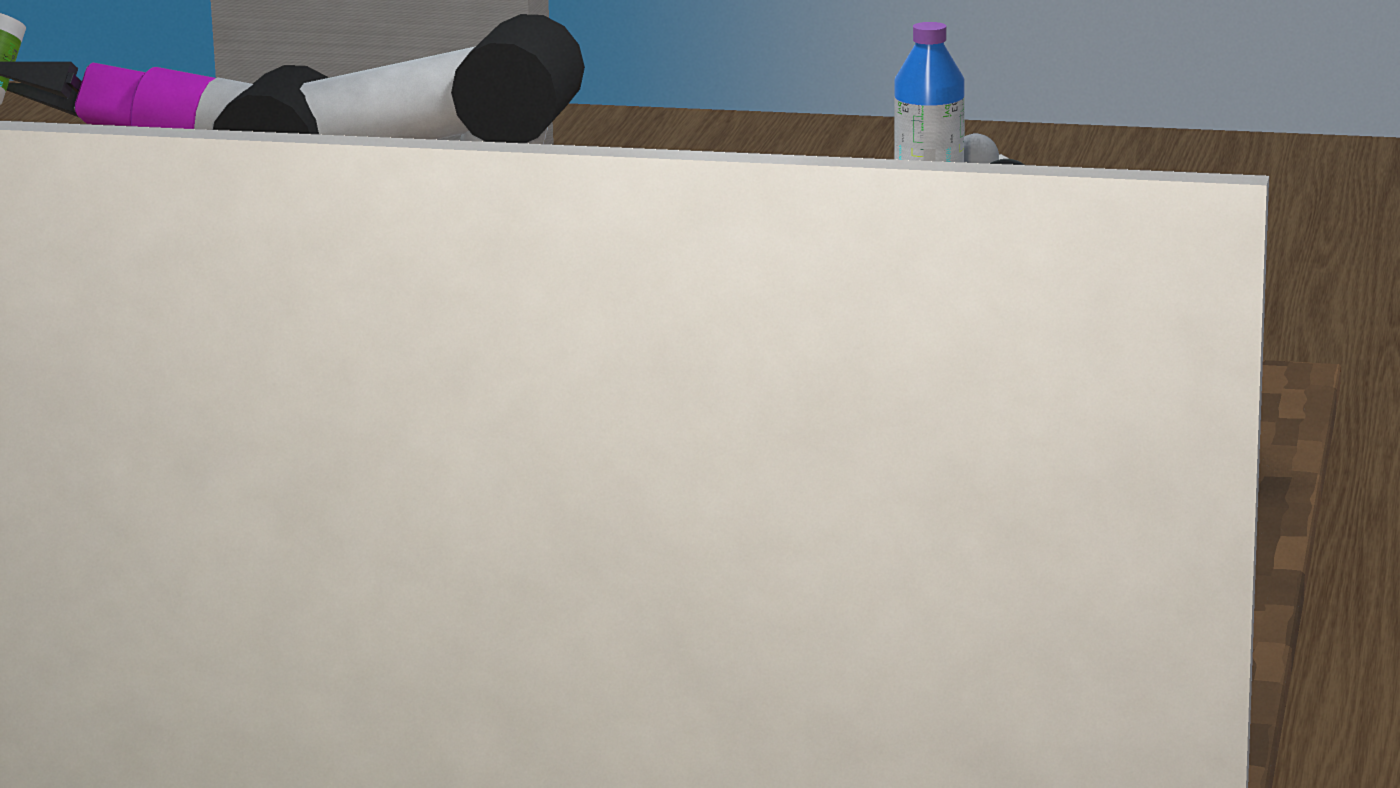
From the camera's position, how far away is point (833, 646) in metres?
2.360

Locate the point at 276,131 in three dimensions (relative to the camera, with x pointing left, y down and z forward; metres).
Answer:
(0.389, -0.241, 3.386)

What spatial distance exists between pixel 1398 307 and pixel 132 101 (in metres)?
3.362

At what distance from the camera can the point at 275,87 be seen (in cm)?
340.3

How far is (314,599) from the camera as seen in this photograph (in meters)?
2.431

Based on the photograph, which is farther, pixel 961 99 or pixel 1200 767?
pixel 961 99

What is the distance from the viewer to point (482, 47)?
132.17 inches

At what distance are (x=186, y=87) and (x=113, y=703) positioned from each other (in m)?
1.072

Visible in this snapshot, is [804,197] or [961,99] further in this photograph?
[961,99]

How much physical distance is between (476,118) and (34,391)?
1.018 metres

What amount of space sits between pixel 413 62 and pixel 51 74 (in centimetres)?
34.9

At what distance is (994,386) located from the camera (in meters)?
2.276

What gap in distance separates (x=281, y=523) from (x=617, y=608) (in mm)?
230

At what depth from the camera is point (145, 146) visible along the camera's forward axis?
7.696 feet

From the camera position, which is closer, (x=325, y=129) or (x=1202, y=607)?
(x=1202, y=607)

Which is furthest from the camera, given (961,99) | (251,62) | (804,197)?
(251,62)

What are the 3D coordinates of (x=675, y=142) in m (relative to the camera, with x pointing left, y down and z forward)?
(0.049, -0.503, 7.369)

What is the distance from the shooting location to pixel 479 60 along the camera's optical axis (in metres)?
3.362

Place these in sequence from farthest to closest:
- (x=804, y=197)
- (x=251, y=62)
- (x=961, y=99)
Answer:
1. (x=251, y=62)
2. (x=961, y=99)
3. (x=804, y=197)

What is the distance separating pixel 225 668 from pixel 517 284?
35.3 centimetres

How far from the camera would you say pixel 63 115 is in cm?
764.8

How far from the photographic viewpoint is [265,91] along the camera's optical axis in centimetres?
339.1

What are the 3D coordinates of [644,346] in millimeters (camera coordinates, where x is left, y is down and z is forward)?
(35, -30, 2318)
